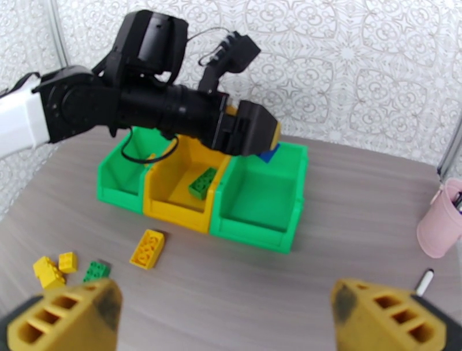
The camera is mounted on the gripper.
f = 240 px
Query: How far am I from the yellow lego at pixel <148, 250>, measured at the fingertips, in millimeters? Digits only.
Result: 302
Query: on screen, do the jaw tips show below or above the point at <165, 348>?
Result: Above.
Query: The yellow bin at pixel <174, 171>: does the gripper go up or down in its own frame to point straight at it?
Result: down
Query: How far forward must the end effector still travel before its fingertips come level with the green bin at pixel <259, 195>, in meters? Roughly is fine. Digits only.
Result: 0.31
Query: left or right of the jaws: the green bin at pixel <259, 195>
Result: right
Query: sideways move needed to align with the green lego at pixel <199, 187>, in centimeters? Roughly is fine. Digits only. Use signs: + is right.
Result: -6
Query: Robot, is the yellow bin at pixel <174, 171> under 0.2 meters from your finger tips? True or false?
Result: False.
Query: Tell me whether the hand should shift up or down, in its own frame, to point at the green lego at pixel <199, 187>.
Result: down
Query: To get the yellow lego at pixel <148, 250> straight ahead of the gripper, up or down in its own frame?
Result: down
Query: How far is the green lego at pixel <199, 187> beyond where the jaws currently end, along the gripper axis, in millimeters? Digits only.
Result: 317
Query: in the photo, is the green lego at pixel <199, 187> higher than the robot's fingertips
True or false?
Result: True.
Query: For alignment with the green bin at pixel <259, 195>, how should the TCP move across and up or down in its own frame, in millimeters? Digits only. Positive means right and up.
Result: (51, -141)
